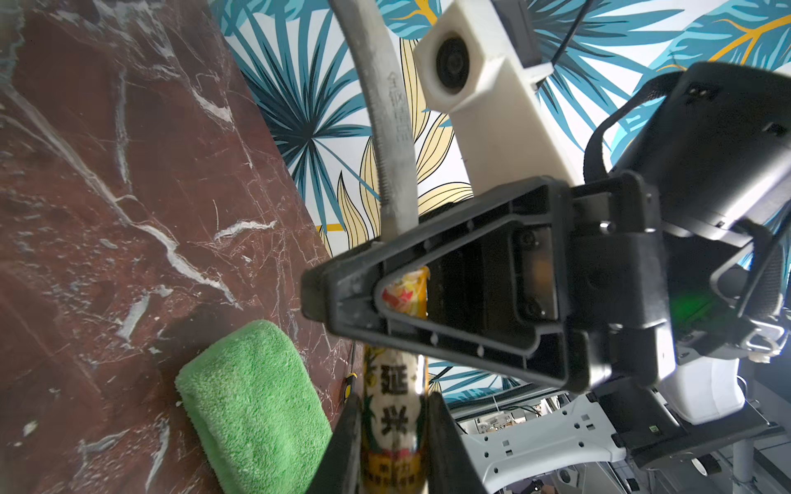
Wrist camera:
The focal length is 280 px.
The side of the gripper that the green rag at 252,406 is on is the left.
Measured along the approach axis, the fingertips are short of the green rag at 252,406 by 6.8 centimeters.
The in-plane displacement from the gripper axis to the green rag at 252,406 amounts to 10.3 centimeters left and 10.0 centimeters down.
